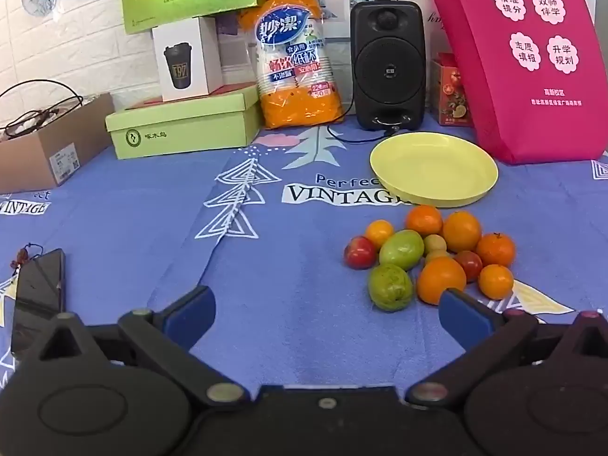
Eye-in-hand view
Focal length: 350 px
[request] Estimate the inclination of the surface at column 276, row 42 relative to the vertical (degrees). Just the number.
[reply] 8
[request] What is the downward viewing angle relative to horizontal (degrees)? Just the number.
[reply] 38
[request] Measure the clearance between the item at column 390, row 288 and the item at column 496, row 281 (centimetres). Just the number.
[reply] 6
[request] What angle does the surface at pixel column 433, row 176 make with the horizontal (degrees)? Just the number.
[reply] 1
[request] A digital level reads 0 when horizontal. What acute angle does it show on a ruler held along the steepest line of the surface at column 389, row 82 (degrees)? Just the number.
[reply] 85
